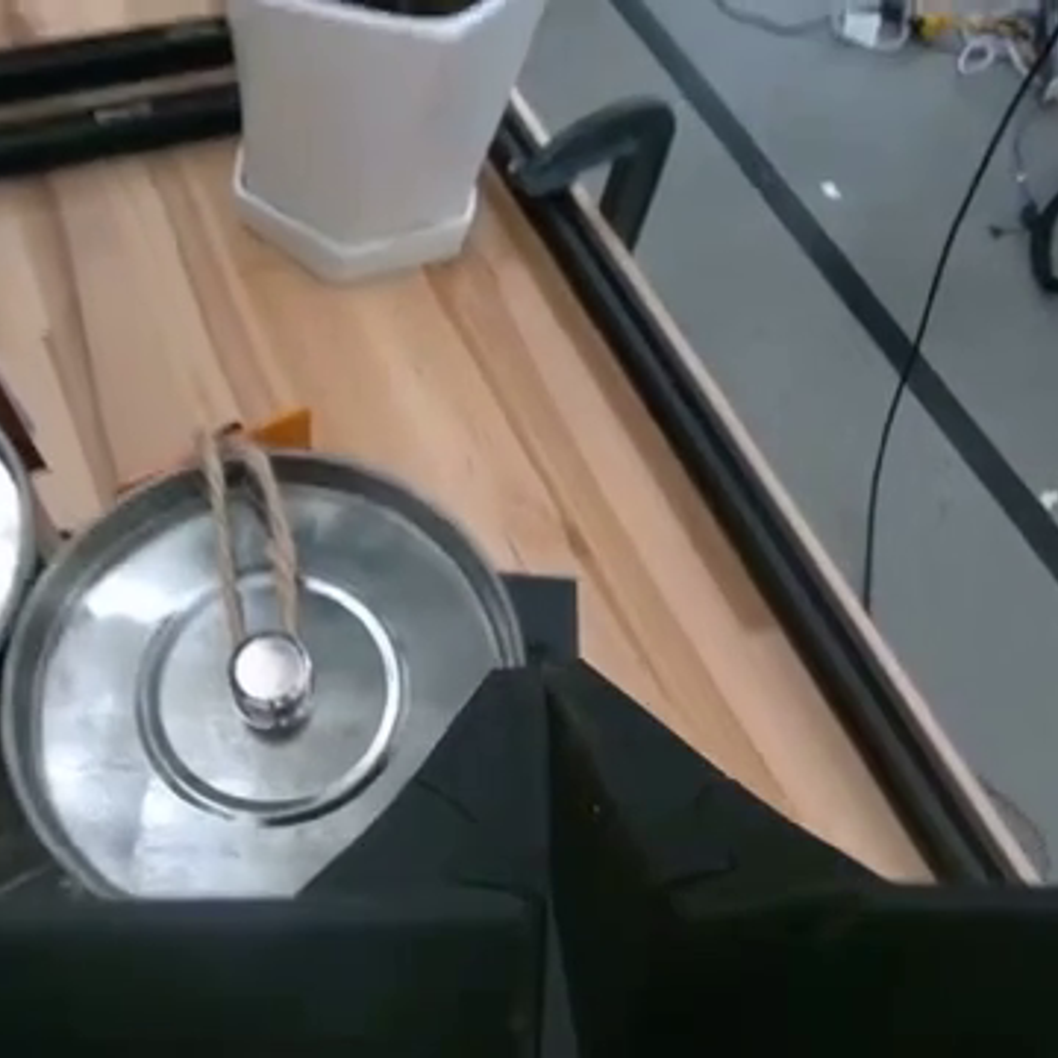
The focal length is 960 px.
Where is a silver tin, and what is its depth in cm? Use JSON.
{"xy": [213, 759], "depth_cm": 13.8}
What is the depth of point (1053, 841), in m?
1.242
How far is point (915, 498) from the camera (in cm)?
148.6
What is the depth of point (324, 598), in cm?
15.0
